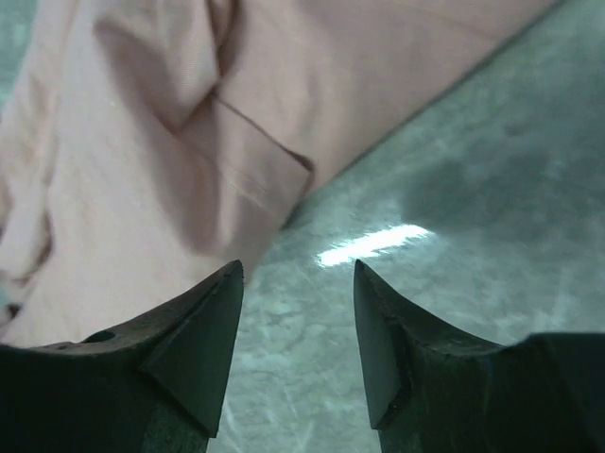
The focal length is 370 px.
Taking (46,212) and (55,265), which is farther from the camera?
(55,265)

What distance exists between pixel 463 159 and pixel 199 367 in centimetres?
11.7

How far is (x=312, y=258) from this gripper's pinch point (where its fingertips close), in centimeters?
5.2

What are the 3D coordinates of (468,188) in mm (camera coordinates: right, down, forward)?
(63, -14, 146)

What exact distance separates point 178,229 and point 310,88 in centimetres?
8.2

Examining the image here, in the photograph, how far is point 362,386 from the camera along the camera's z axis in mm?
223

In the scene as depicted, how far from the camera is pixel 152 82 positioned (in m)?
0.16

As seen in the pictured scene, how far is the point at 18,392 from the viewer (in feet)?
0.14

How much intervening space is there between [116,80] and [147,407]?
134mm

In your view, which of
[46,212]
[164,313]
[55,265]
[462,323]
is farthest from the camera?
[55,265]

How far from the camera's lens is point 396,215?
0.546 feet

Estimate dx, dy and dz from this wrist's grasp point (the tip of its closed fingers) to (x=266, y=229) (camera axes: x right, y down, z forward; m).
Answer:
(-0.015, -0.016, 0.023)

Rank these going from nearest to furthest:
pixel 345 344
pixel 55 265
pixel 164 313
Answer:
pixel 164 313 < pixel 345 344 < pixel 55 265

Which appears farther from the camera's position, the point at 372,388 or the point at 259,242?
the point at 259,242

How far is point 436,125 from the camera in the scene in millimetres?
143

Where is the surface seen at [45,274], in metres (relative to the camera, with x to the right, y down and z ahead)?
(-0.264, 0.049, 0.366)

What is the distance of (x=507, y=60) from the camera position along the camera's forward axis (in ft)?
0.41

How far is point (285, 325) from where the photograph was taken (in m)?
0.23

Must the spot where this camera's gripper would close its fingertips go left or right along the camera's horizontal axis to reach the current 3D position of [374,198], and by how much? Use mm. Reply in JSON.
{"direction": "right", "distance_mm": 35}

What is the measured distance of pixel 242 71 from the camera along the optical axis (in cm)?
15.6

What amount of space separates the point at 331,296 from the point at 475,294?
0.07 meters

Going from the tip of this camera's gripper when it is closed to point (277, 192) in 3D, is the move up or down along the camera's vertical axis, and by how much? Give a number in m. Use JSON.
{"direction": "up", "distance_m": 0.033}

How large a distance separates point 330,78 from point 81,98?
11.2 centimetres

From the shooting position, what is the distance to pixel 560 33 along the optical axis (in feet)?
0.37

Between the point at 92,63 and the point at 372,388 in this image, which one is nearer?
the point at 372,388

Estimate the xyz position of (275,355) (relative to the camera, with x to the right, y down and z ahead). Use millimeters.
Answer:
(-24, 90, 254)

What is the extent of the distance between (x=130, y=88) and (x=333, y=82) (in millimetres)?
84
